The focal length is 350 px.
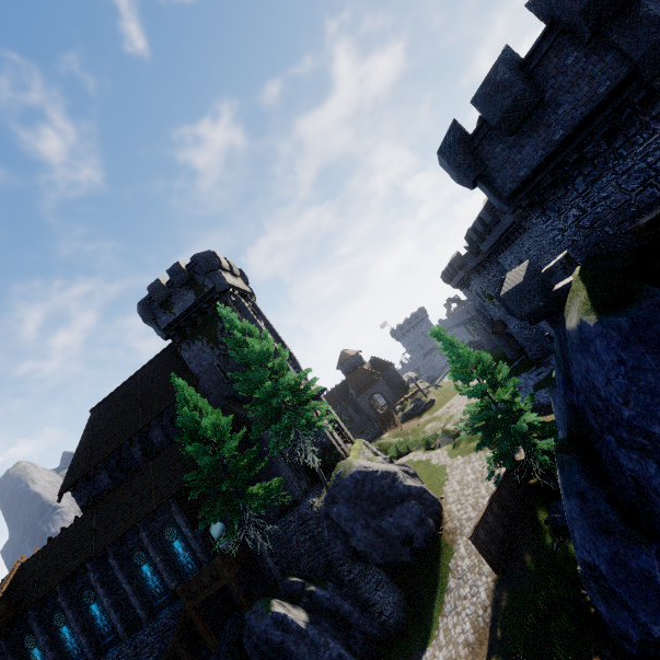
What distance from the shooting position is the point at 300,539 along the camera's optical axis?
74.4 feet

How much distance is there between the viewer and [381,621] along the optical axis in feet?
65.8

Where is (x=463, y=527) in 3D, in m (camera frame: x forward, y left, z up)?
(20.65, -7.78, -11.51)

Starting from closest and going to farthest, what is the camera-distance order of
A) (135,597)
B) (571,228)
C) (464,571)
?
(571,228)
(464,571)
(135,597)

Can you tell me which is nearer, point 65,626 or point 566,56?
point 566,56

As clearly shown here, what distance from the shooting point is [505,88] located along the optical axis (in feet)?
35.0

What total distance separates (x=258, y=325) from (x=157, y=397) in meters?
10.5

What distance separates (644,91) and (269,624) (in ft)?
83.7

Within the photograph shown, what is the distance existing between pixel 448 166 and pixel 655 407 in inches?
401

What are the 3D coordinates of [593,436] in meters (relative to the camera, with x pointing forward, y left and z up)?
(11.82, -8.85, -3.56)

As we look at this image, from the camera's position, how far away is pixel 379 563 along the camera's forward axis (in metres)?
20.7

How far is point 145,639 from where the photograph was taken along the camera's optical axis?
78.8 ft

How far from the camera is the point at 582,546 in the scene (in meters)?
12.1

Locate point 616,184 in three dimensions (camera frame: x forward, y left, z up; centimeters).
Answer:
(1061, -872, 444)

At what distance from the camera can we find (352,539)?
20303 millimetres

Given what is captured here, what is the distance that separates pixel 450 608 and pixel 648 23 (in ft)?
75.9

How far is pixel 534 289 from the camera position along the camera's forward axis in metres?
13.8

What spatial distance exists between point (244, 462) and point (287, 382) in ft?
18.4

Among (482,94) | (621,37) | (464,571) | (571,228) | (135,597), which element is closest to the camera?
(621,37)

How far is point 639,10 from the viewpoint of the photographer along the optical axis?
8424 mm

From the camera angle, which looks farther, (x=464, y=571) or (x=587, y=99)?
(x=464, y=571)

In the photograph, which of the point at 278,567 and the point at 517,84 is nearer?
the point at 517,84

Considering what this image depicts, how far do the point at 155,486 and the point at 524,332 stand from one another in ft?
144
